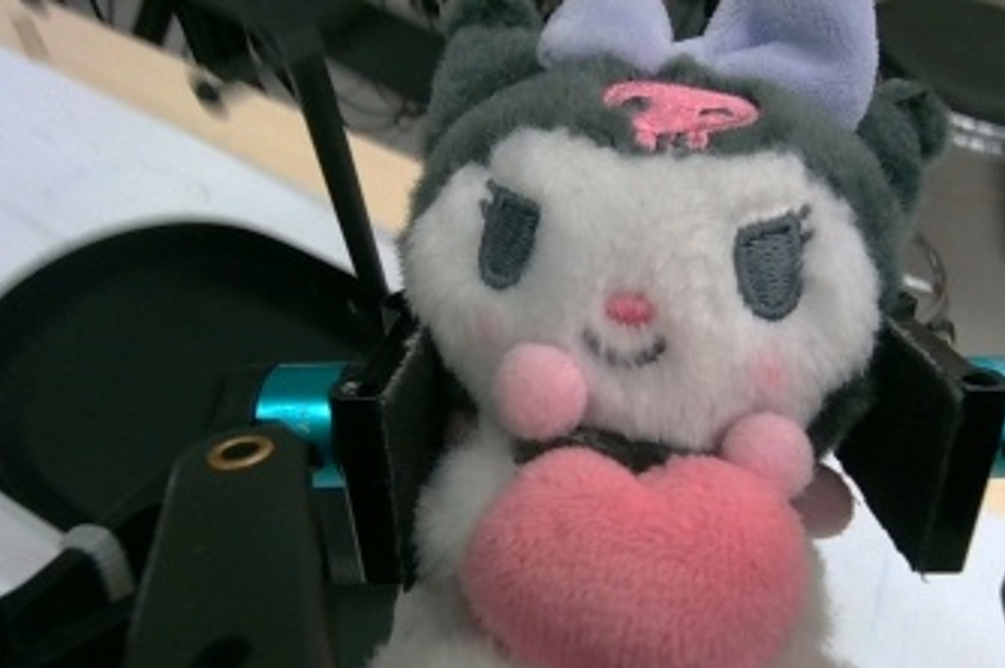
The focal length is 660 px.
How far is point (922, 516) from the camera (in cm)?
8.6
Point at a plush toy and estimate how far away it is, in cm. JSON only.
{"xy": [648, 245], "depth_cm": 8.0}
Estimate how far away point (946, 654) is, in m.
0.271
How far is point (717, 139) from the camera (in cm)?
8.5
